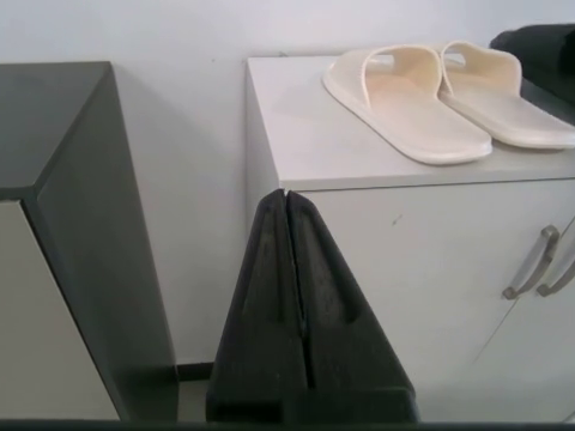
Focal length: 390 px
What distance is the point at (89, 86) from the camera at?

362 millimetres

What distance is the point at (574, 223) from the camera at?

333 millimetres

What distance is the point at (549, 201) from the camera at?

311 millimetres

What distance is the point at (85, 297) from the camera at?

304 millimetres

